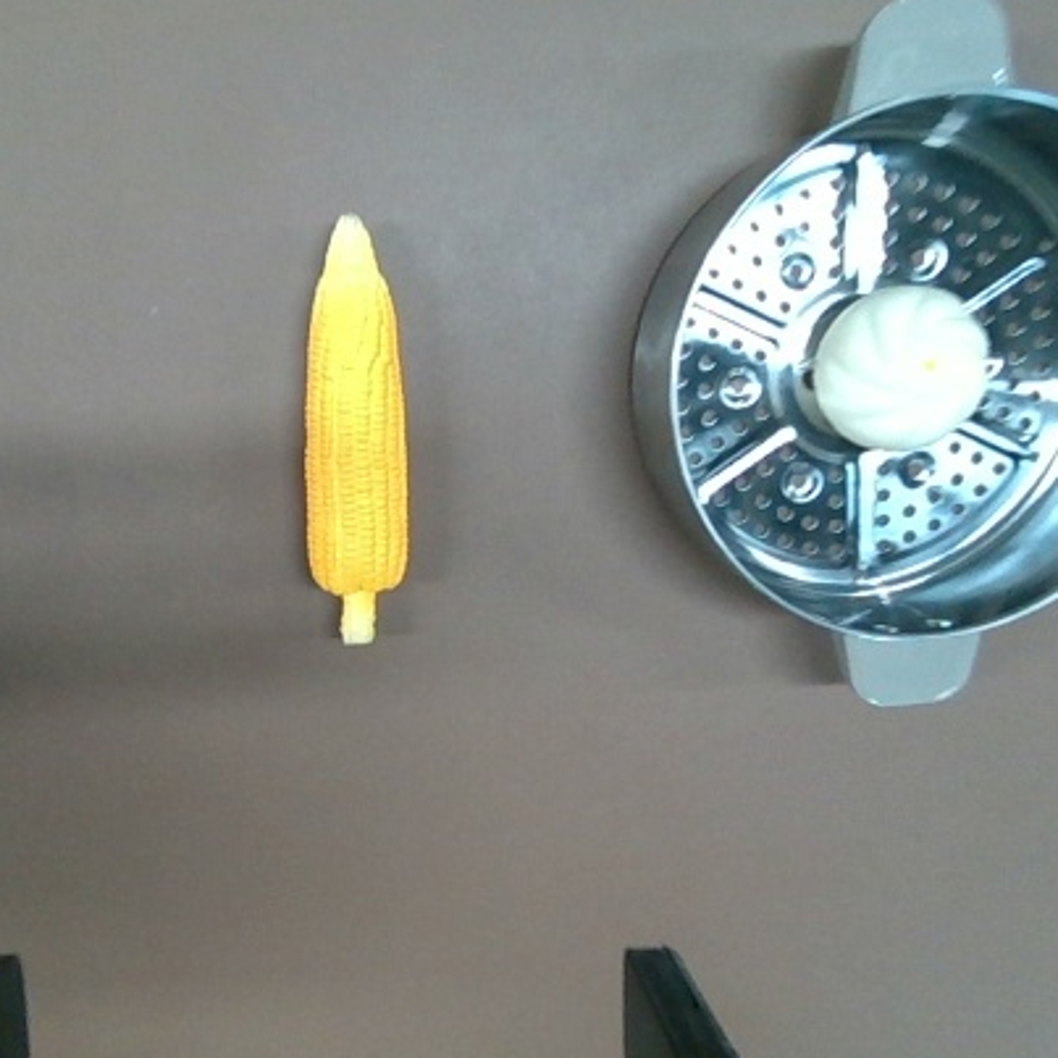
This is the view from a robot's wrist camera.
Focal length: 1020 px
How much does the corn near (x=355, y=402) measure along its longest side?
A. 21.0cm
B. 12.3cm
A. 21.0cm
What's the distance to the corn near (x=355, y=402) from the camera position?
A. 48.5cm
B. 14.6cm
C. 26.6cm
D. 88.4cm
A. 48.5cm
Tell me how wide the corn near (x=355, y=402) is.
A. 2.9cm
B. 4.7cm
B. 4.7cm
